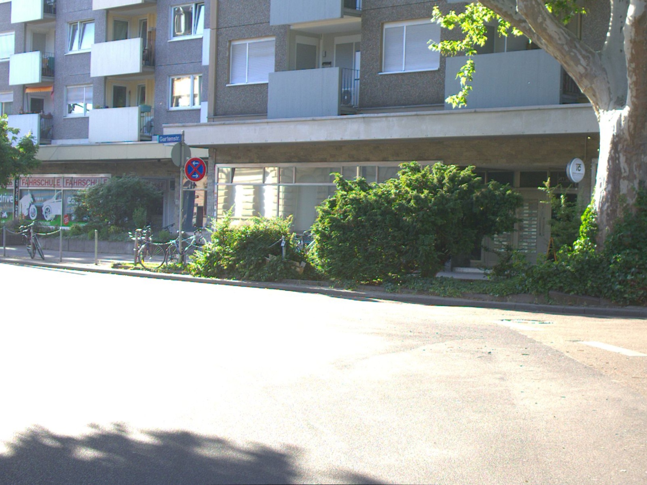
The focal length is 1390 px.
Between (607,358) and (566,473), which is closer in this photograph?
(566,473)

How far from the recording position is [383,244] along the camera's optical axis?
27.4 m

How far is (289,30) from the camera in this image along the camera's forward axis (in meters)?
41.8

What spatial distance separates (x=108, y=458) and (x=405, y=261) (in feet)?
61.3

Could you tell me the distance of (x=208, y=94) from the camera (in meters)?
54.3

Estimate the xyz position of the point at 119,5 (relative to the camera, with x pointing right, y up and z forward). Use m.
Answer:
(-8.42, 9.71, 57.05)

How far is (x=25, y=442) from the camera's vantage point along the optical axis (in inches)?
365

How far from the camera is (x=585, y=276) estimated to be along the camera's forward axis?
23.5m

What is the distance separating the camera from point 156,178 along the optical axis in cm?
5871

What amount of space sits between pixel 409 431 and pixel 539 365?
4.32 m

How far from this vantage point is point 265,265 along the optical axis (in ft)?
99.5

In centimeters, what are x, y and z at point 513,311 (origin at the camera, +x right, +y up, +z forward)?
(310, -112, 2258)

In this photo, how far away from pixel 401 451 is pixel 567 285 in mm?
14975

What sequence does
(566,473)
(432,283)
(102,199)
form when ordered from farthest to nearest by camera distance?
(102,199), (432,283), (566,473)

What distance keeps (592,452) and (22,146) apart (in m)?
49.0

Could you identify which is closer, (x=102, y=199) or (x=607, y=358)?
(x=607, y=358)

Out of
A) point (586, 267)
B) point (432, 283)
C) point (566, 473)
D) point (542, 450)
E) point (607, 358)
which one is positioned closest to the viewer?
point (566, 473)

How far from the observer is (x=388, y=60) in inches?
1525

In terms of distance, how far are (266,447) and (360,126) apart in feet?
93.7

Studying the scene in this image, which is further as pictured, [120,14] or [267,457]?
[120,14]

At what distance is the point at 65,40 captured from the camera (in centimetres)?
6405

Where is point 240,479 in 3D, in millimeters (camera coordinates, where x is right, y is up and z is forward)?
(-481, -1372, 8062)

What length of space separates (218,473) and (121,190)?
4071 cm
